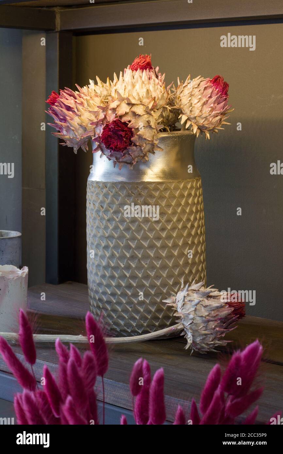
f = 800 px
Is the pink dried bunny tail grass at 97,348 or is the textured ceramic vase at 144,238 the farther one from the camera?

textured ceramic vase

Is the point at 253,65 or is the point at 187,169 the farther one from the camera?

point at 253,65

Is the bunch of dried flowers at 136,112 or is the point at 143,3 the farther one from the camera?

point at 143,3

depth of the point at 153,208
Use centimetres. Digits only.

112.5

The pink dried bunny tail grass at 97,348 from the textured ceramic vase at 144,238, distance in centimetres? Digits only.

41.9

Find the distance between the point at 253,65 and the bunch of dried flowers at 136,112. Use centimetres. Digits only.

36.0

